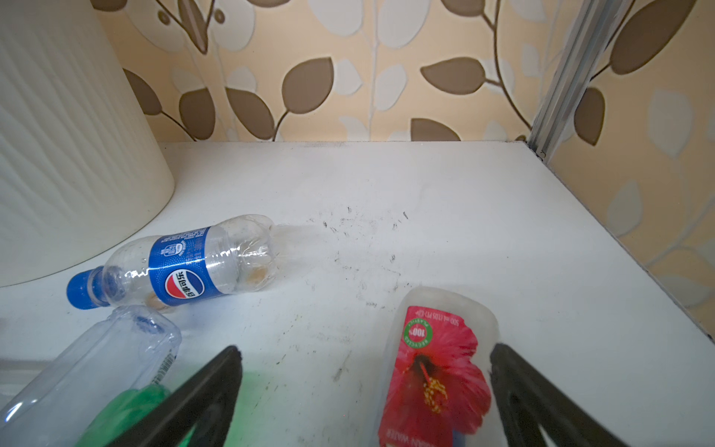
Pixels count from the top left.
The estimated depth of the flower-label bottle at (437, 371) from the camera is 12.2 cm.
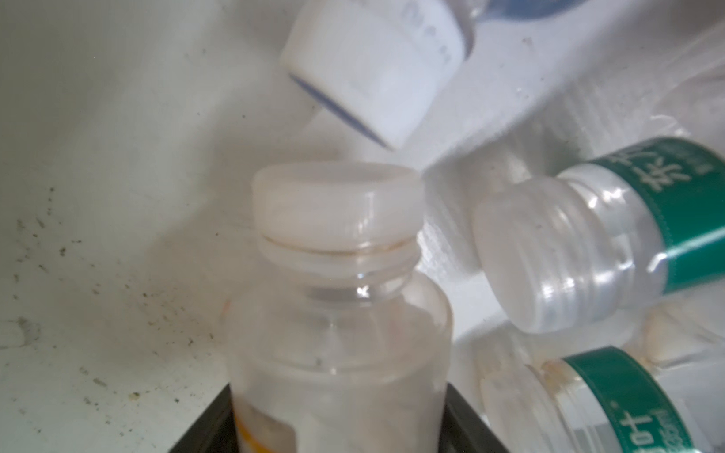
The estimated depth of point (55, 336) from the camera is 9.9 cm.
